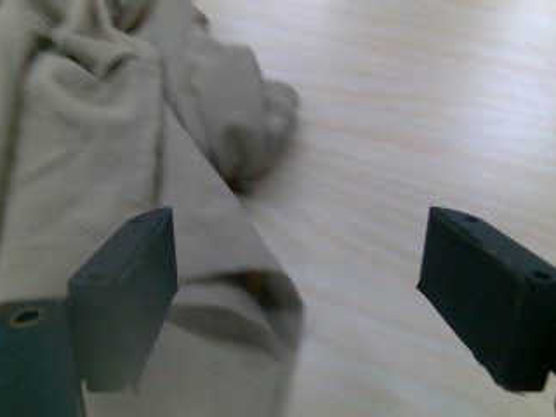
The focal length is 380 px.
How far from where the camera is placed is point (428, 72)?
25.9cm

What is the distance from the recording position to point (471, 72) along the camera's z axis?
0.840 feet

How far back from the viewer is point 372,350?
16.4 centimetres

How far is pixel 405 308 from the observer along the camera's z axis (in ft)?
0.572

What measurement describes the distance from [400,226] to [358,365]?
0.073m

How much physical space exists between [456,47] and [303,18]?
117 millimetres

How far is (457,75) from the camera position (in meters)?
0.255

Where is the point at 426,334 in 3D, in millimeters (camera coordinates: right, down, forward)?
(65, 56, 168)

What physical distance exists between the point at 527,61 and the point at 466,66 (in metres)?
0.043

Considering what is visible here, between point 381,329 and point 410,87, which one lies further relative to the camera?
point 410,87

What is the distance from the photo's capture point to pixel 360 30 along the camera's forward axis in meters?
0.291

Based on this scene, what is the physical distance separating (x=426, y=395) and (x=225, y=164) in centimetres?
15.0

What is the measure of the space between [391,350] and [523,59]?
225 millimetres

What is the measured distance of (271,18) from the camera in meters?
0.302

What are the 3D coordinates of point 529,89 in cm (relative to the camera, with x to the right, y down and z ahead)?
(16.3, -7.7, 24.8)

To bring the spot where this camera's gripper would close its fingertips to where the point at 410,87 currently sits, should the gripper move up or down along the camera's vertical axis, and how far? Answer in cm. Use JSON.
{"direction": "up", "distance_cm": 8.6}

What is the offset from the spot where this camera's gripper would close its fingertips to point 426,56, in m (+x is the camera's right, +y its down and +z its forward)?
(0.100, -0.114, 0.156)

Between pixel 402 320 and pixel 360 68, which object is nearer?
pixel 402 320

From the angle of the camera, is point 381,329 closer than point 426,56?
Yes

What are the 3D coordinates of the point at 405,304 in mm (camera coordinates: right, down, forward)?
(59, 44, 175)

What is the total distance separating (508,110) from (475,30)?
8.6 cm

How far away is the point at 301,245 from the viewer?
191mm

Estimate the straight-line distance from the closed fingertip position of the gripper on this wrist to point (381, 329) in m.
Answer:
0.084

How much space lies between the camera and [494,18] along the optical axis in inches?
11.53
